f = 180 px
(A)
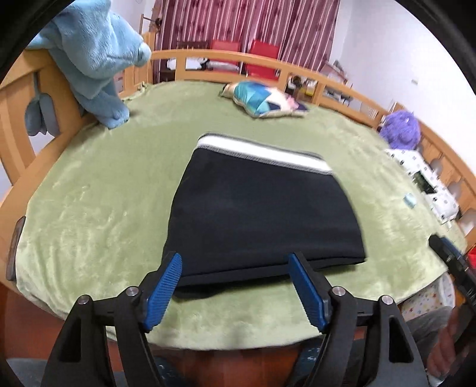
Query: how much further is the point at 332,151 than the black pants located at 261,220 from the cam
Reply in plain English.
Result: Relative to the camera, the point at 332,151 is deeper than the black pants located at 261,220 by 0.345 metres.
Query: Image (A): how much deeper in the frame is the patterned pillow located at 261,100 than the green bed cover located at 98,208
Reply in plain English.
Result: The extra depth of the patterned pillow located at 261,100 over the green bed cover located at 98,208 is 0.375 metres.
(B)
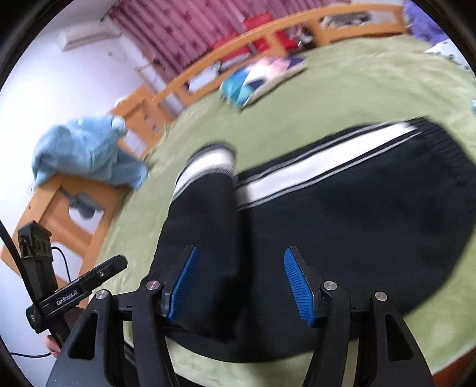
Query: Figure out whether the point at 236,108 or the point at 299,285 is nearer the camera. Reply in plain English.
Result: Of the point at 236,108 and the point at 299,285, the one nearer the lens is the point at 299,285.
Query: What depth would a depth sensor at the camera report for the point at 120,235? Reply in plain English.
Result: Seen from the camera, the point at 120,235 lies at a depth of 0.525 metres.
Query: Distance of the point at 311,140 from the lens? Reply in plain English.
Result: The camera depth at the point at 311,140 is 0.305 metres.
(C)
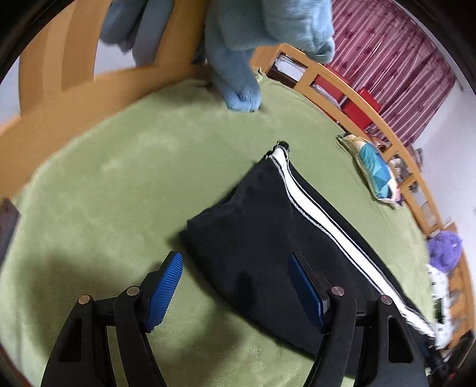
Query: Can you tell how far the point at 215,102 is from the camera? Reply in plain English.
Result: The point at 215,102 sits 0.343 metres from the camera.
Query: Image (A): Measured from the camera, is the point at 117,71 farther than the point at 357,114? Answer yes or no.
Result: no
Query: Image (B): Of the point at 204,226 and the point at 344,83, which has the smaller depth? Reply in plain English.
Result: Of the point at 204,226 and the point at 344,83, the camera is closer to the point at 204,226.
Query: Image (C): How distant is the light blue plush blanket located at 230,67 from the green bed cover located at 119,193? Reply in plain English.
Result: The direct distance between the green bed cover located at 119,193 and the light blue plush blanket located at 230,67 works out to 0.345 metres.
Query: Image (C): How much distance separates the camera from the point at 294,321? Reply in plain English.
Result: The camera sees the point at 294,321 at a depth of 0.141 metres.
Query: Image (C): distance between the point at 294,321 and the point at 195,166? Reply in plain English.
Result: The actual distance between the point at 294,321 and the point at 195,166 is close to 0.200 metres.
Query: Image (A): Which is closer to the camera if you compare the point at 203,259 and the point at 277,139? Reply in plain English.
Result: For the point at 203,259 versus the point at 277,139, closer to the camera is the point at 203,259.
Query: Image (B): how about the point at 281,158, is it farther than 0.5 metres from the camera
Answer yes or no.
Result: no
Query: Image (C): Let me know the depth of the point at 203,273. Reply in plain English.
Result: The range from the camera to the point at 203,273 is 0.145 metres.
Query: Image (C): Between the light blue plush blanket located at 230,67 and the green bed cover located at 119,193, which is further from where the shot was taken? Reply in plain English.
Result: Between the green bed cover located at 119,193 and the light blue plush blanket located at 230,67, the greater distance from the camera belongs to the light blue plush blanket.
